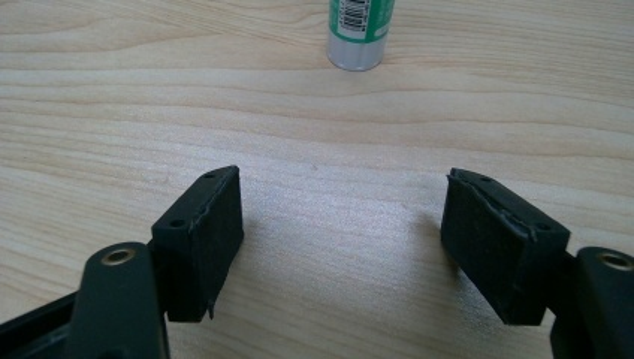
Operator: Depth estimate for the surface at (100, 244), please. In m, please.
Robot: About 0.103 m.
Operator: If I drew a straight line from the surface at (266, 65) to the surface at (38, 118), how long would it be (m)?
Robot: I'd say 0.093 m.
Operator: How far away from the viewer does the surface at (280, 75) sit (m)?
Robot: The depth is 0.139 m.
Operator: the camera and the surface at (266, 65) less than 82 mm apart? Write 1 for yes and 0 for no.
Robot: 0
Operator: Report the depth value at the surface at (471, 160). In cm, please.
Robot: 11.9 cm or so.
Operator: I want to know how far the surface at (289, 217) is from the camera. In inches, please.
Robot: Close to 4.3 in.
